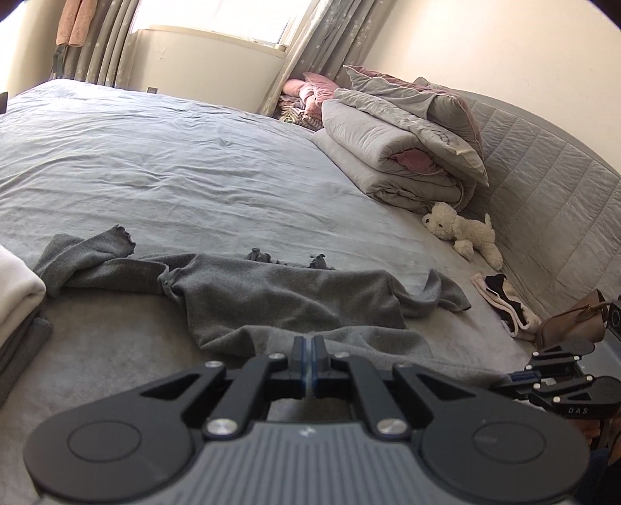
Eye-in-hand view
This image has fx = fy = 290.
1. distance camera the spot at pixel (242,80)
Close to 201.6 cm.
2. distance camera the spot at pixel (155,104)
Close to 95.3 cm.
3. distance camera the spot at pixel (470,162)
Close to 82.2 cm.
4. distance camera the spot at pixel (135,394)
Close to 6.5 cm.
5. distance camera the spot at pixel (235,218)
Close to 48.2 cm.
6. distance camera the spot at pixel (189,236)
Close to 39.2 cm.
